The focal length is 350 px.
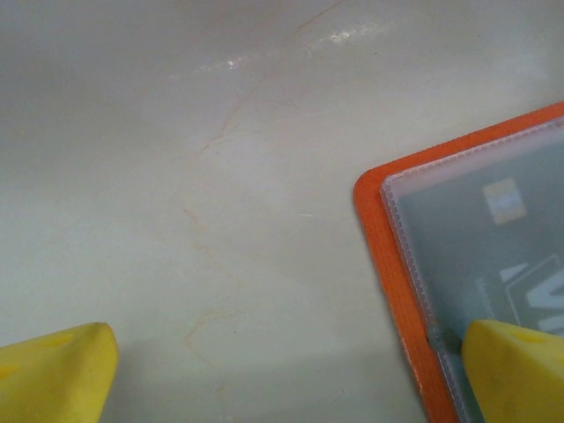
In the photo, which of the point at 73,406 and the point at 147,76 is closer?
the point at 73,406

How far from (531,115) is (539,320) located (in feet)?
0.194

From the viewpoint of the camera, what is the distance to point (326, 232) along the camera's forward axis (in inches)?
4.10

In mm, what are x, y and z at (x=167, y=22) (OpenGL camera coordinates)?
(-37, 61, -111)

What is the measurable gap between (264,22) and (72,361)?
0.350 ft

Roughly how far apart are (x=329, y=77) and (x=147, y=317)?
93mm

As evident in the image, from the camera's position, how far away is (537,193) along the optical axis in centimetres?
9.9

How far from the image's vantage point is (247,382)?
10.5 centimetres

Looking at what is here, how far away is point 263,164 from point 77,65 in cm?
7.0

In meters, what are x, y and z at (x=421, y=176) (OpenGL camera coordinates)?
(0.041, 0.010, -0.102)

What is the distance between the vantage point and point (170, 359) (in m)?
0.107

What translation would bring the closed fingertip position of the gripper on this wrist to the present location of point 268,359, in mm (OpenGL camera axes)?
(-6, -10, -11)

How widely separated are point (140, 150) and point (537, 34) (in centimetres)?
12.5

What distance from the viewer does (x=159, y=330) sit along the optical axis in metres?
0.108

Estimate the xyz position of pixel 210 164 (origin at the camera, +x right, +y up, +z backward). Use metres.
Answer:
(-0.022, 0.015, -0.108)

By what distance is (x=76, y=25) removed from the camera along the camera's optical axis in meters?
0.113

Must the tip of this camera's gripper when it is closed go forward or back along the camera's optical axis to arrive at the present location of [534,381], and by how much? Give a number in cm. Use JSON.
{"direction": "back", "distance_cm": 2.6}

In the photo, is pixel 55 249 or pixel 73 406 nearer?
pixel 73 406

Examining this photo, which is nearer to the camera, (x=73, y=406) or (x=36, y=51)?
(x=73, y=406)

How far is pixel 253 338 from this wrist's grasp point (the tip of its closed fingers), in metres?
0.016

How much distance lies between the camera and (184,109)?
0.109m

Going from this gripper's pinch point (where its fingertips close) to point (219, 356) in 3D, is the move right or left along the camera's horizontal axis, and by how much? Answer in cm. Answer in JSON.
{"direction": "left", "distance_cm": 2.1}

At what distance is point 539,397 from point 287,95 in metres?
0.095

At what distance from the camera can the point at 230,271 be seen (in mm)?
106

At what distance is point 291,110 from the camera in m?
0.106
